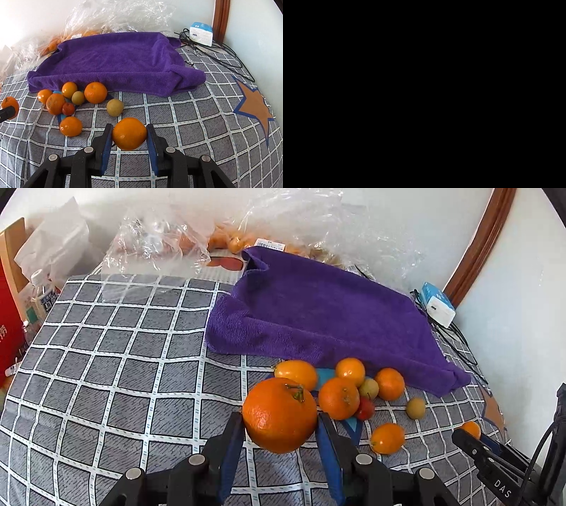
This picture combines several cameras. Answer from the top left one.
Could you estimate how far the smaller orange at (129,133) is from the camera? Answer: I'd say 9.9 cm.
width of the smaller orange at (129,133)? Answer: Probably around 3.1 cm.
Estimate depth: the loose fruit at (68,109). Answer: The loose fruit at (68,109) sits about 18.4 cm away.
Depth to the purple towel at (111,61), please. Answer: 28.0 cm from the camera.
